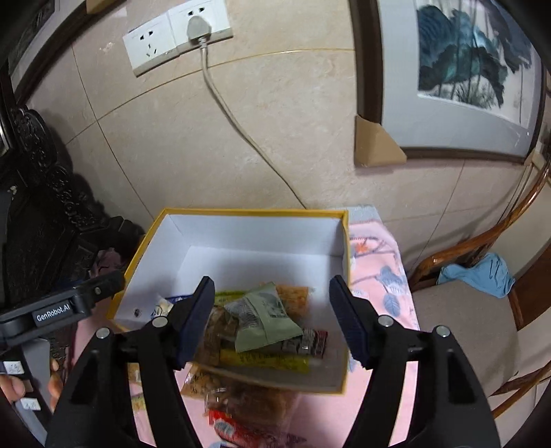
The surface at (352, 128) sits 12 inches from the camera.
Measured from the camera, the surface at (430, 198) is 17 inches away.
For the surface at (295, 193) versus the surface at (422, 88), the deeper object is the surface at (295, 193).
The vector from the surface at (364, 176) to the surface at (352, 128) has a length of 4 inches.
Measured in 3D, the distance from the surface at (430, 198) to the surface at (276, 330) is 19 inches.
